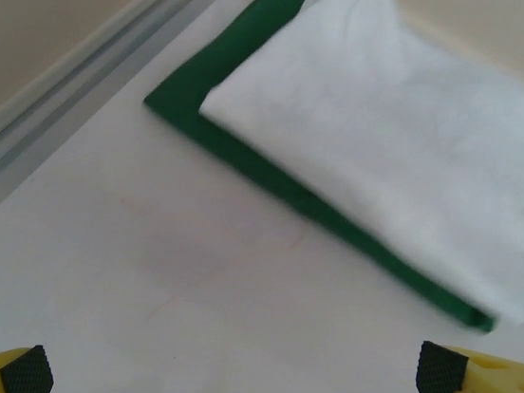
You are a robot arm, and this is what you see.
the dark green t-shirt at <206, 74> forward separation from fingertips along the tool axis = 0.246 m
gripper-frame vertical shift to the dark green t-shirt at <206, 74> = 0.053 m up
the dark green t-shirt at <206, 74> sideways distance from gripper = 0.018 m to the left
